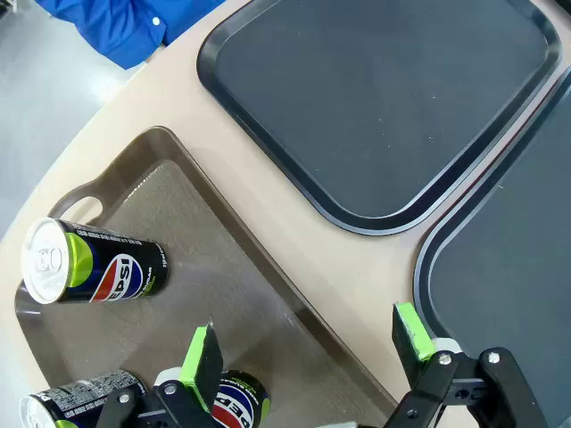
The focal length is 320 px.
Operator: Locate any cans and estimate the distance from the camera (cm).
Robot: (x=99, y=267), 17.0 centimetres
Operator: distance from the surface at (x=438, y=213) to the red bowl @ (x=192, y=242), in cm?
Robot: Not in view.
